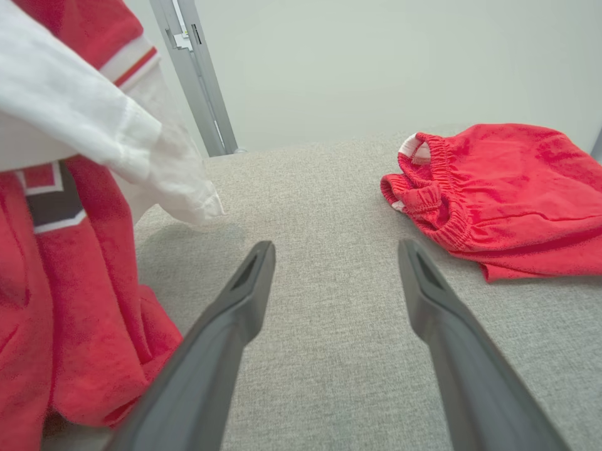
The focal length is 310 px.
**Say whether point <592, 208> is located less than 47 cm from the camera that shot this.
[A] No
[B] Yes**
B

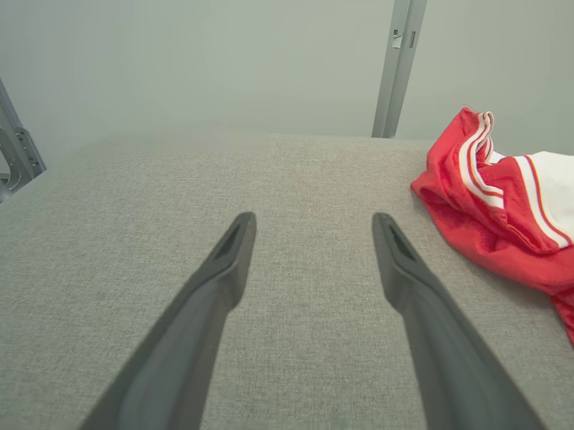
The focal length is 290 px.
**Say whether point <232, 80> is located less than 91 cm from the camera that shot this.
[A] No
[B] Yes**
B

